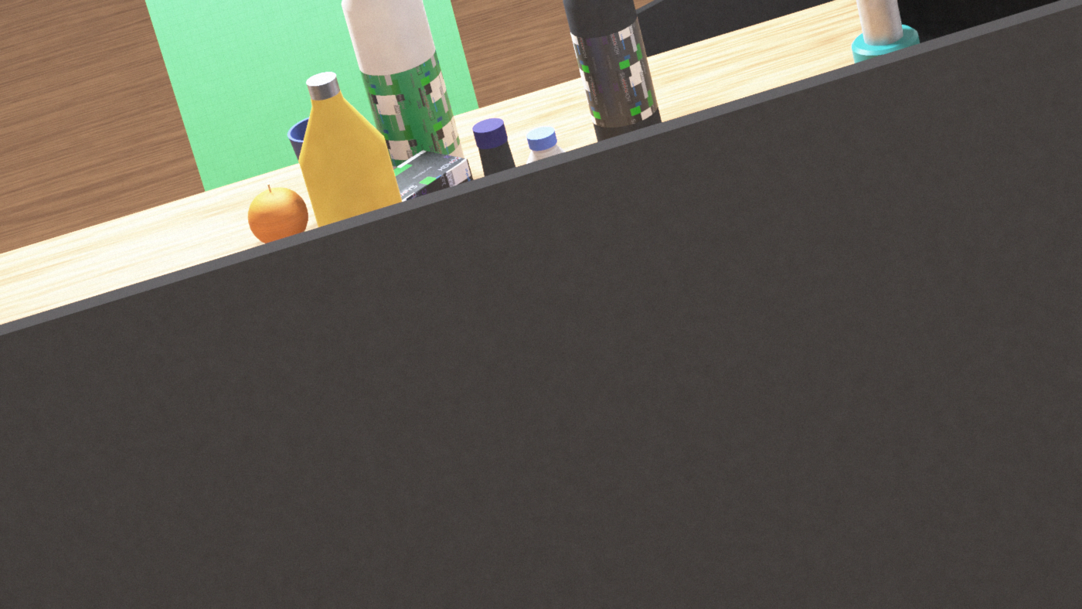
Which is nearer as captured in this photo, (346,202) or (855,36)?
(346,202)

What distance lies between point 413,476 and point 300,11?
189.0 cm

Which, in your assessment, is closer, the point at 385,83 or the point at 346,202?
the point at 346,202

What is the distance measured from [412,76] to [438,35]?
98.6 cm

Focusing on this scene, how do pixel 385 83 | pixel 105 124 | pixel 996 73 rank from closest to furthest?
1. pixel 996 73
2. pixel 385 83
3. pixel 105 124

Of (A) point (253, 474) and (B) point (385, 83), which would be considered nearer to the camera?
(A) point (253, 474)

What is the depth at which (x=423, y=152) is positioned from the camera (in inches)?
131.11

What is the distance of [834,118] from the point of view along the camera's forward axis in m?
2.418

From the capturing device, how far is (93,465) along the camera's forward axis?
94.71 inches

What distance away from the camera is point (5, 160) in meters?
6.327

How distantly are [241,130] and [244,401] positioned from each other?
1.943 meters

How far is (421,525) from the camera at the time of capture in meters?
2.491

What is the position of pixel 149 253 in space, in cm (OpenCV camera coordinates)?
(-44.7, -5.8, 344.7)

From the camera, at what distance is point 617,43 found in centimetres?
331.2

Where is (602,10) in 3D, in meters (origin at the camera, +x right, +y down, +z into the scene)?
(0.067, -0.321, 3.292)

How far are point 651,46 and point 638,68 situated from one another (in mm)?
1009

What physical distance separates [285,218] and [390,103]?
0.173 meters

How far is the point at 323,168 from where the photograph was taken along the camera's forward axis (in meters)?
2.948

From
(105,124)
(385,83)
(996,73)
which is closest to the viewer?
(996,73)

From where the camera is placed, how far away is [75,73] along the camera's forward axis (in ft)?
21.949

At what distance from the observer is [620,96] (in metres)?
3.339

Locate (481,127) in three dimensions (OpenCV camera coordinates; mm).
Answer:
(-55, -163, 2778)

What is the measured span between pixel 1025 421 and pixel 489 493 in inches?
18.37
